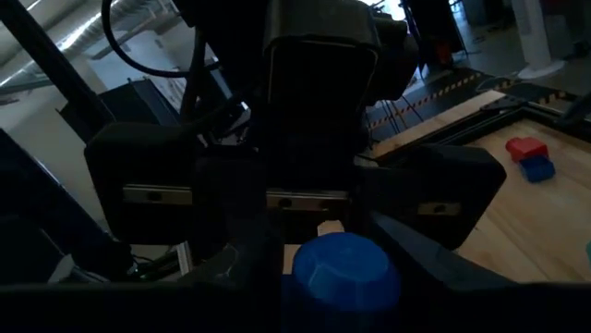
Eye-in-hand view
Question: nearer the camera? the surface at (444,63) or the surface at (331,192)
Answer: The surface at (331,192) is closer to the camera.

Question: nearer the camera? the surface at (575,114) or the surface at (331,258)
Answer: The surface at (331,258) is closer to the camera.

Question: nearer the camera? the surface at (543,230) or the surface at (552,153)
Answer: The surface at (543,230) is closer to the camera.

